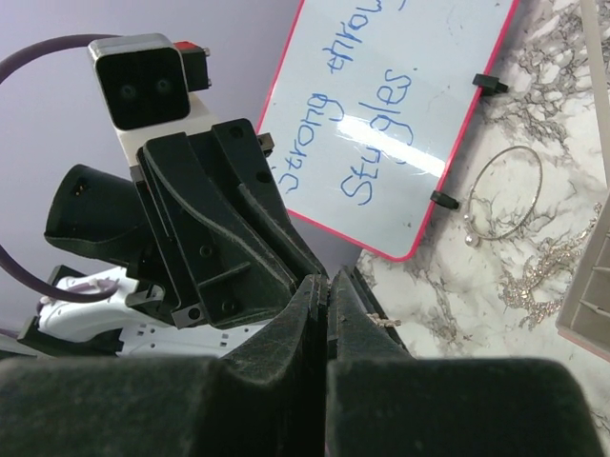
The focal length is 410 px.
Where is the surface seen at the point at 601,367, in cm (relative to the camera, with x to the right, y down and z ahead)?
(20.8, 9.8, 26.8)

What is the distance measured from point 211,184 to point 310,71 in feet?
1.483

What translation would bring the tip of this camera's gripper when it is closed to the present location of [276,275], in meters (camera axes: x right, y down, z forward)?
(-0.020, -0.002, 0.012)

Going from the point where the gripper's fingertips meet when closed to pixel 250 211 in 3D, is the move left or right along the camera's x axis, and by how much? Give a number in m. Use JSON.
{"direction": "left", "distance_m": 0.035}

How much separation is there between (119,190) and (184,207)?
115mm

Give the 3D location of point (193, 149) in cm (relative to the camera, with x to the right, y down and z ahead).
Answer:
(-5.6, -4.0, 21.7)

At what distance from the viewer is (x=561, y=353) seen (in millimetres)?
302

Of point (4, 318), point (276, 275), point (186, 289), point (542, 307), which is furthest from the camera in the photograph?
point (4, 318)

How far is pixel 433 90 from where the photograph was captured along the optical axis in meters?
0.516

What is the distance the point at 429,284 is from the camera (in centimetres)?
51.3

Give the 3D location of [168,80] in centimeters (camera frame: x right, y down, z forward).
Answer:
(-7.4, -8.0, 23.2)

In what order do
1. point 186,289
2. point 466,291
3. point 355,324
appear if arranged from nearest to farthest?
point 355,324 → point 186,289 → point 466,291

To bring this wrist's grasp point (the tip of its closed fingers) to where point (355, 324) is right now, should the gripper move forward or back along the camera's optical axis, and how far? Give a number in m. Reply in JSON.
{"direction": "back", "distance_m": 0.054}

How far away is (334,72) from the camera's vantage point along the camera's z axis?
58.2cm

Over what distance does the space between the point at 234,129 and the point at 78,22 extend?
1.967 ft

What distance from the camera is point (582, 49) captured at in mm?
377

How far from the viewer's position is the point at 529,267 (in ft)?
1.186

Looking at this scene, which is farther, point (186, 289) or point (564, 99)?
point (564, 99)

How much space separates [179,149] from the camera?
0.693 ft

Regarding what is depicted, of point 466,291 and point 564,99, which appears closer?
point 564,99

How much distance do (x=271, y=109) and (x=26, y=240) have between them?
1.536 ft

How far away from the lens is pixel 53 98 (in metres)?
0.681

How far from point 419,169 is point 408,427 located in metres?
0.523

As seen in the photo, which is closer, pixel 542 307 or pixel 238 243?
pixel 238 243

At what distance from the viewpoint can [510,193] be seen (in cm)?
41.7

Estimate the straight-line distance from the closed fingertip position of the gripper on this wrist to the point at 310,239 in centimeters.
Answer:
67.6

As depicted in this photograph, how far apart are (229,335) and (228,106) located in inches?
15.65
